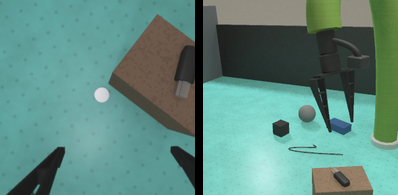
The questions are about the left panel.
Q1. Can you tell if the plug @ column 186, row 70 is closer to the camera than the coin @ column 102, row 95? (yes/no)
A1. yes

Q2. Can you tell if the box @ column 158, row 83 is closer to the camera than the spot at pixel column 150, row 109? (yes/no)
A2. yes

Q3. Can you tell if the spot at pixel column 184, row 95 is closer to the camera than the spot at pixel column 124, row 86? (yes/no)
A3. yes

